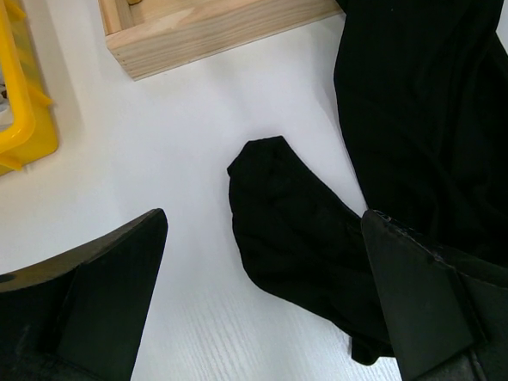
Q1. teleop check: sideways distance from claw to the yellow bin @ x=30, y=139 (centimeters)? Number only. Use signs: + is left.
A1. +21.6

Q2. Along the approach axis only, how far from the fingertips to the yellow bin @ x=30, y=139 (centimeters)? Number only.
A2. 13.6

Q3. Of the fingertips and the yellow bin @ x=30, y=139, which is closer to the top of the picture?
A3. the yellow bin @ x=30, y=139

